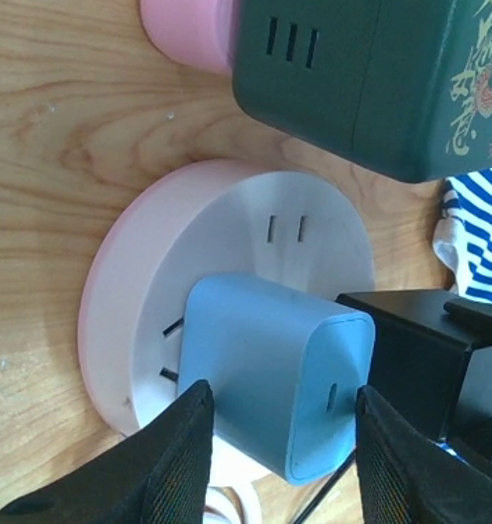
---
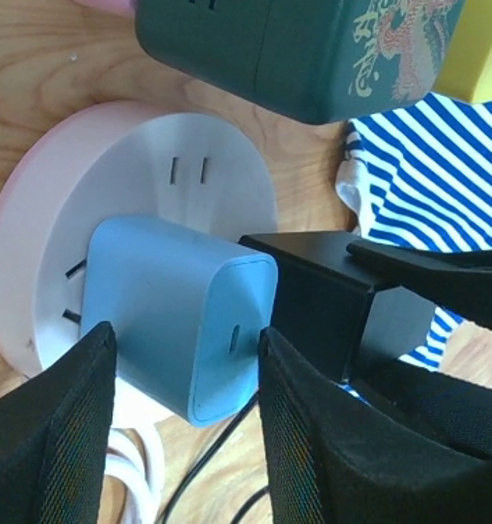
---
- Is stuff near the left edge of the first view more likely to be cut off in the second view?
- Yes
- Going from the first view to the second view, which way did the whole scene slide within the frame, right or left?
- Left
